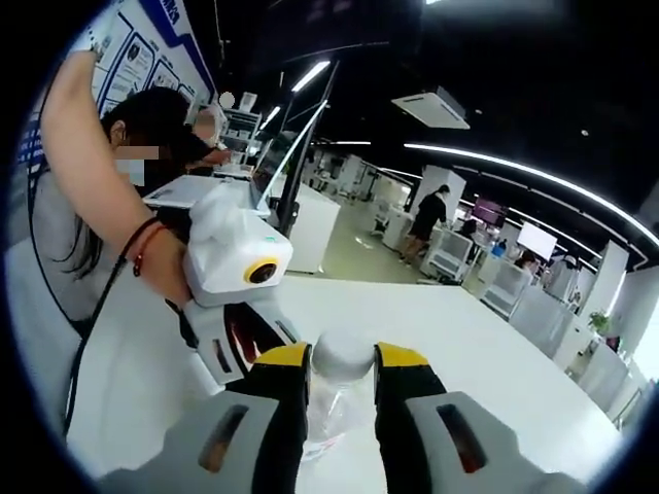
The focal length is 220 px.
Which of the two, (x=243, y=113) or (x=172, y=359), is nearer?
(x=172, y=359)

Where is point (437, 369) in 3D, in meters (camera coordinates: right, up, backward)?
(0.190, -0.234, -0.348)

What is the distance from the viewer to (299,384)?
0.07 metres

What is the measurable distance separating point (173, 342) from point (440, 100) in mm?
3192

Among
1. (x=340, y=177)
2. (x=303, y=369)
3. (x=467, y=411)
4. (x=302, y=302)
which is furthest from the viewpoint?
(x=340, y=177)

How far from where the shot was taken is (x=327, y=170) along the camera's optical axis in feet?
17.07

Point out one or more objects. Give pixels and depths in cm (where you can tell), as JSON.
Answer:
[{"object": "person", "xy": [93, 196]}, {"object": "cap", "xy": [343, 353], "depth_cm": 10.1}, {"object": "monitor", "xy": [293, 154]}]

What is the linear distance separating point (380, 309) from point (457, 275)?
2.44m

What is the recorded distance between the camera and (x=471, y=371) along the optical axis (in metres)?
0.36

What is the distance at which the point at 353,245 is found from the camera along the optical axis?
3.56 meters

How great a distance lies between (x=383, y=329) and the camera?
433mm

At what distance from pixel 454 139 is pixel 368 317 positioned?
443.8cm

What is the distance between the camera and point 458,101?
7.188ft

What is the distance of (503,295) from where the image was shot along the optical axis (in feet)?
5.79

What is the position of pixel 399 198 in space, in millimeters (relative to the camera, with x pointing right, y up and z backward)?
(1481, 1317, -5201)

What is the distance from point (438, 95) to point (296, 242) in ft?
8.26

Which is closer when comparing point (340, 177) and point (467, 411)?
point (467, 411)

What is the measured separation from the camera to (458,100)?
2170 millimetres
